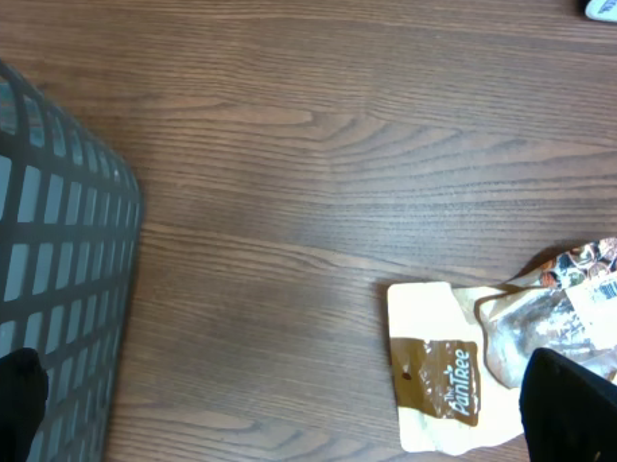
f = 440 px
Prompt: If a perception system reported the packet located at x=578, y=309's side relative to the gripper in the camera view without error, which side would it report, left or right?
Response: Right

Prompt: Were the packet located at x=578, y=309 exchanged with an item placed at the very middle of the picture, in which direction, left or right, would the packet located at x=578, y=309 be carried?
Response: Left

